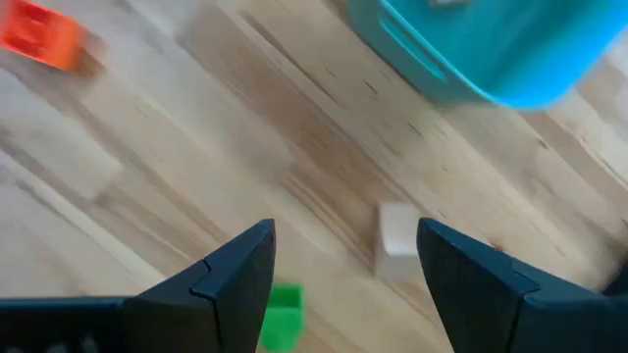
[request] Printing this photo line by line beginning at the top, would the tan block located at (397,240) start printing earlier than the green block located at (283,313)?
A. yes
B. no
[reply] A
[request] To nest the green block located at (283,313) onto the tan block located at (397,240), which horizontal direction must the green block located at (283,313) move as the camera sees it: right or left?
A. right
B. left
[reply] A
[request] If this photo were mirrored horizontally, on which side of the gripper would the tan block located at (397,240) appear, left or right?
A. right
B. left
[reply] B
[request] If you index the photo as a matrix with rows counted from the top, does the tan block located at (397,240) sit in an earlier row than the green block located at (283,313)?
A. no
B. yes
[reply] B
